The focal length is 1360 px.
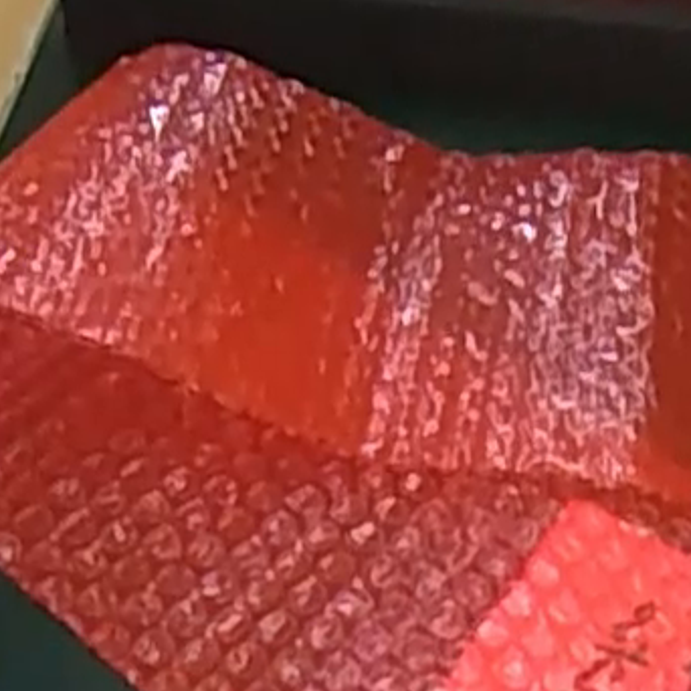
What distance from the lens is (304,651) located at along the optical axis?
0.33 meters

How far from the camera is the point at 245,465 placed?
14.58 inches

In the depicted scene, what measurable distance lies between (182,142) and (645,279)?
0.479ft

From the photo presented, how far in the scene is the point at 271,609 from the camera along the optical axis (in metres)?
0.34

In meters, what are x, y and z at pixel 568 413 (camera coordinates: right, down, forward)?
(0.062, 0.019, 0.373)

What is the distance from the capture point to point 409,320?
1.321ft

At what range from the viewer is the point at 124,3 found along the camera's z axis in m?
0.49

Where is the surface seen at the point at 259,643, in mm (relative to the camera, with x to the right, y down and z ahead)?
(-21, 73, 332)

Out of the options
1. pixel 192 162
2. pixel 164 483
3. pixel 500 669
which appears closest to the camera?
pixel 500 669

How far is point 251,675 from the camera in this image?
0.33 meters

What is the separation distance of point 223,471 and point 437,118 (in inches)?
7.60

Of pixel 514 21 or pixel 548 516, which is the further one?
pixel 514 21

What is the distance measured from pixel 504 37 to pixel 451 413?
6.33 inches

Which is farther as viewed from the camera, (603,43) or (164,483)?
(603,43)

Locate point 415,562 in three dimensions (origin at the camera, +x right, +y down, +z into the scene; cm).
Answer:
(1.8, 5.6, 34.6)

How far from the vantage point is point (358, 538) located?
351 mm

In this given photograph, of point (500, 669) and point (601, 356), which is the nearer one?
point (500, 669)

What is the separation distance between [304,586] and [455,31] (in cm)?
21.6

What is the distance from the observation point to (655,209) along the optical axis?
0.43 m

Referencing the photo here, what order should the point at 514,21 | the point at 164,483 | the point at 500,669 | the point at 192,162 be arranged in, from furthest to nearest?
the point at 514,21 → the point at 192,162 → the point at 164,483 → the point at 500,669

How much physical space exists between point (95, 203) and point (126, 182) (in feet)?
0.04

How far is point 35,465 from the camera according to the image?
1.220 ft

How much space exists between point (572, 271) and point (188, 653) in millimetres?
164
